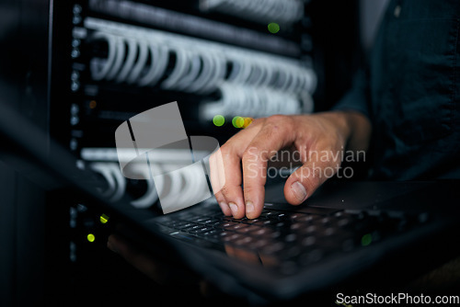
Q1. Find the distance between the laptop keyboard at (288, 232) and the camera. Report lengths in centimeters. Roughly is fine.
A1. 48 centimetres

